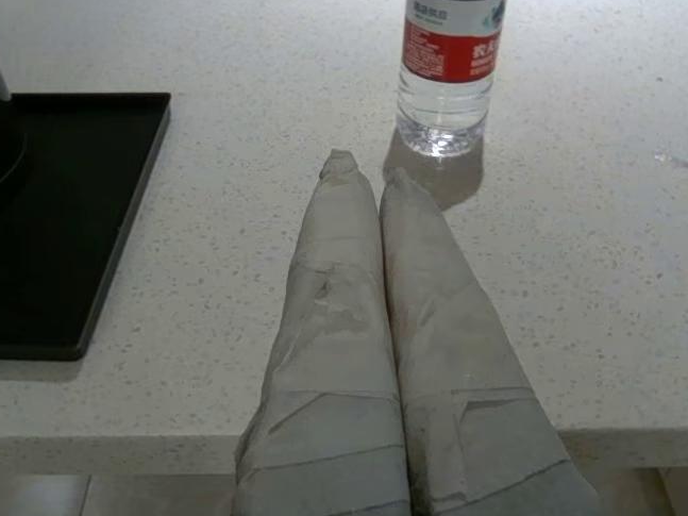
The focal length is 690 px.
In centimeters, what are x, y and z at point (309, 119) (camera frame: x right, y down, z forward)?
(-2.5, -10.2, 50.3)

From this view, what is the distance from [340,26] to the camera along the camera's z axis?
60.6 centimetres

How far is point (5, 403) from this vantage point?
33.2cm

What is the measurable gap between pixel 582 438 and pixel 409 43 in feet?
0.836

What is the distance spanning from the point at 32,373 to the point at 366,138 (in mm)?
268

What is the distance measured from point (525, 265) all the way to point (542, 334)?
5.0 cm

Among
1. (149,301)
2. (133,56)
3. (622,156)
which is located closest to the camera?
(149,301)

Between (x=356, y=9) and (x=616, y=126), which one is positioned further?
(x=356, y=9)

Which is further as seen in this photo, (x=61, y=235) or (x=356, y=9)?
(x=356, y=9)

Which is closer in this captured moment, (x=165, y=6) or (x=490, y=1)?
(x=490, y=1)

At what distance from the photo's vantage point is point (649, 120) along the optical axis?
49.7 cm

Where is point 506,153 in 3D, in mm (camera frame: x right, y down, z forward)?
(112, -71, 470)

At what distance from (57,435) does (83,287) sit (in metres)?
0.090

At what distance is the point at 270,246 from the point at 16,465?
7.02 inches

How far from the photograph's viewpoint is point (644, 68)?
548mm

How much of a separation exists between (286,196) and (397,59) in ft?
0.633

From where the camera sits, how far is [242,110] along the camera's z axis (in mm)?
512

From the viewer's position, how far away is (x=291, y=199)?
438mm

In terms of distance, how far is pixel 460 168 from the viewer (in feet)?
1.507

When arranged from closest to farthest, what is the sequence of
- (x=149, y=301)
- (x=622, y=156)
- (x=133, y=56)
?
(x=149, y=301) → (x=622, y=156) → (x=133, y=56)

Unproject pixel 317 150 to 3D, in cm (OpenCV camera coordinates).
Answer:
(-1.8, -7.5, 47.5)

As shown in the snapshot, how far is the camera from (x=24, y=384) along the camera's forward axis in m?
0.340

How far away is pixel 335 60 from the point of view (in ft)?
1.848
